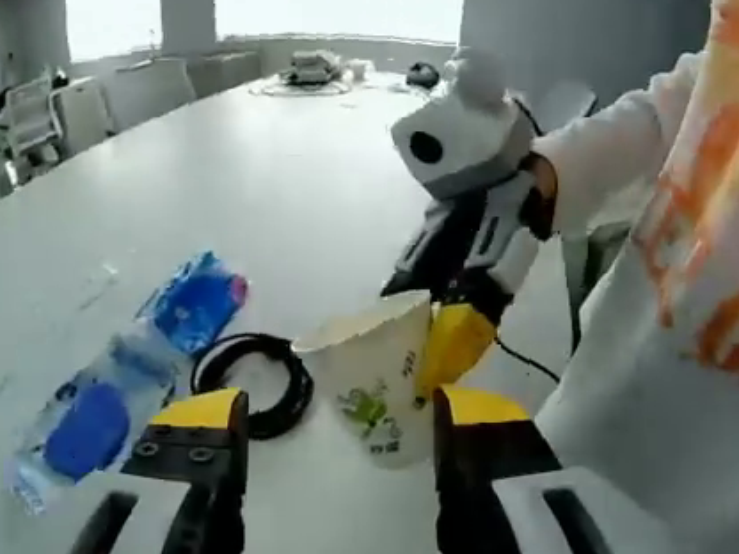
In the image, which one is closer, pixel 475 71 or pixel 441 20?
pixel 475 71

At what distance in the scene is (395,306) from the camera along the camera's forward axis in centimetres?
20.4

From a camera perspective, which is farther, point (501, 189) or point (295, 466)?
point (295, 466)

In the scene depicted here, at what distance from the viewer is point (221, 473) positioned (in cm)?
6.9

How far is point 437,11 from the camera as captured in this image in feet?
5.672

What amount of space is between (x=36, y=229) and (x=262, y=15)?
2.293 m

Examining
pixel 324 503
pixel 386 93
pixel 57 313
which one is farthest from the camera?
pixel 386 93

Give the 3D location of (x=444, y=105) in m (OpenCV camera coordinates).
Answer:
(0.043, -0.093, 0.189)

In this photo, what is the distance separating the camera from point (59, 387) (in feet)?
0.903

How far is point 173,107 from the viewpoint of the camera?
123.6 centimetres

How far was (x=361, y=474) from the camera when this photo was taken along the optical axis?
0.885ft

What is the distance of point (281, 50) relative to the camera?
2.095 metres

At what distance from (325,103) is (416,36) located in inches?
48.00

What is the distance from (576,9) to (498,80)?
2.055 m

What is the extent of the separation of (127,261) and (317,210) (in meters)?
0.302

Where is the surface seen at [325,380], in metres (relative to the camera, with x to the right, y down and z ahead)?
(-0.020, 0.049, 0.170)

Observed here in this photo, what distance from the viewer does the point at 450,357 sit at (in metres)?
0.164

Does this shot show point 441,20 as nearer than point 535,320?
No

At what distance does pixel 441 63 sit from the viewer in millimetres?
1874

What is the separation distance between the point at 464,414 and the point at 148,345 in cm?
32.2

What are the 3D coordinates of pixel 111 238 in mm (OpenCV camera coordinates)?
(-405, -48, 488)

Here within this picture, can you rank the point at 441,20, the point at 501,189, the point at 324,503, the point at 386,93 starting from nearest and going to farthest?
the point at 501,189, the point at 324,503, the point at 386,93, the point at 441,20

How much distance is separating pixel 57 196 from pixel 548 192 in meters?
0.877
